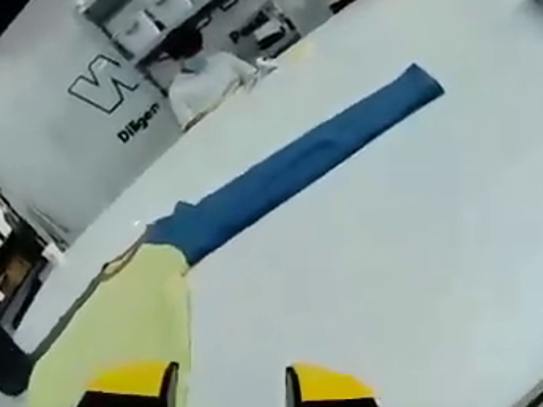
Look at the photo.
camera to the long blue sleeve at [313, 158] distance pls
(in m) Roughly is fine.
0.3 metres.
When you look at this picture and think about how far things are from the camera, which would you say is nearer, the white table at [455, 213] or the point at [73, 126]?
The white table at [455, 213] sits closer.
Work out which of the point at [291, 54] and the point at [22, 272] is closer to the camera.
The nearer one is the point at [291, 54].
Are the camera and the point at [43, 74] more than 1 metre apart? Write 1 for yes and 0 for no.
1
Distance of the point at [133, 177] from the lens (m)? Roughly is fine.
It's roughly 2.8 metres from the lens.
I want to know how far the point at [22, 63] is from the camera. (in m) Roughly is fine.
About 2.1 metres.
Straight-line distance, the point at [133, 177] to the white table at [455, 213] (m)? Roughly is fine.
Straight line: 3.0 metres.
Checking: how far is the point at [0, 259] from my camera right now (m)? Roughly is fine.
The camera is 3.0 metres from the point at [0, 259].
